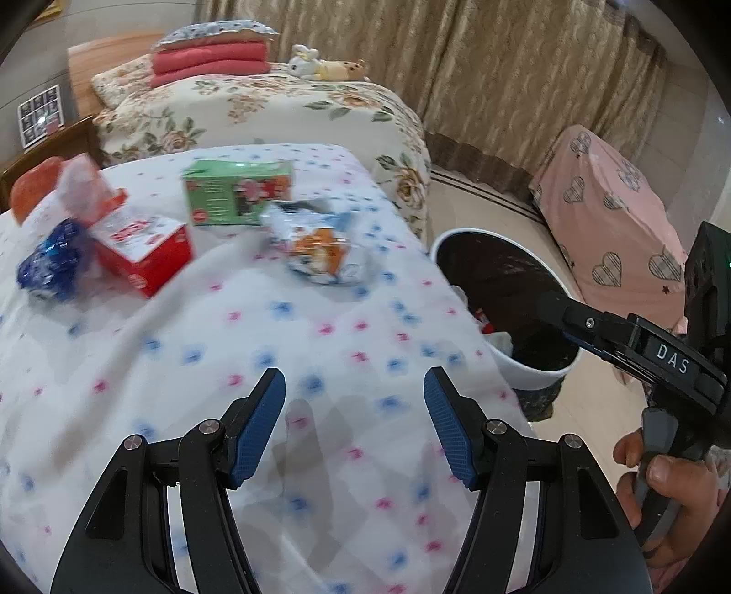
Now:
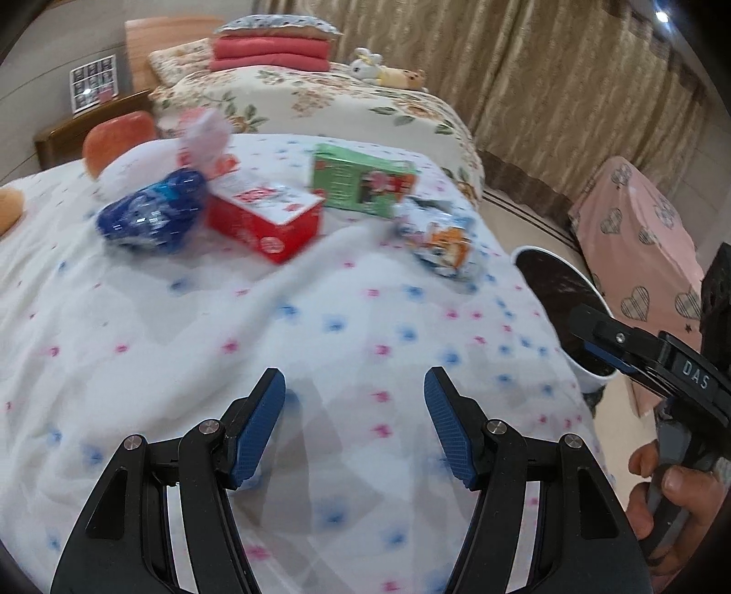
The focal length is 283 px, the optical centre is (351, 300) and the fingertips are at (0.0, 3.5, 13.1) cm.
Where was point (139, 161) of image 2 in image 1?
[44, 213]
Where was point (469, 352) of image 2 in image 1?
[342, 373]
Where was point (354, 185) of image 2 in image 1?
[229, 199]
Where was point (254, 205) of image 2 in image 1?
[123, 243]
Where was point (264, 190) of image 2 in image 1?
[139, 223]
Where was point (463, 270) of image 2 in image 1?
[344, 274]
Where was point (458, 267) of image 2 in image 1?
[336, 271]
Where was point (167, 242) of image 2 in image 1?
[59, 291]
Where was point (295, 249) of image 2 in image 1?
[167, 278]
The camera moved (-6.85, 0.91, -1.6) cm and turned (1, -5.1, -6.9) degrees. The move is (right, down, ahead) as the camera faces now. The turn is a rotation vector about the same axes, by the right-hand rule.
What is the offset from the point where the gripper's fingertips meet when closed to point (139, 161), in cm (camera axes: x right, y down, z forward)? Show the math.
Match in image 1: (44, 213)
Lens distortion: too large to triangulate
Depth ≈ 16.3 cm
Right of the camera ≈ -17.6 cm
Down from the camera ≈ -11.5 cm
From the fingertips = (right, down, depth) - fingertips = (-17.6, -11.5, 16.3) - (0.0, 3.5, 13.1) = (-17.6, -15.0, 3.2) cm
Between the fingers? no
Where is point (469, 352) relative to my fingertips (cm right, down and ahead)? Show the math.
Match in image 1: (342, 373)
Lens distortion: too large to triangulate
Depth ≈ 16.0 cm
Right of the camera ≈ 7.2 cm
Down from the camera ≈ 3.2 cm
From the fingertips = (right, down, depth) - fingertips = (7.2, 3.2, 16.0) - (0.0, 3.5, 13.1) = (7.2, -0.3, 2.9) cm
Between the fingers? no
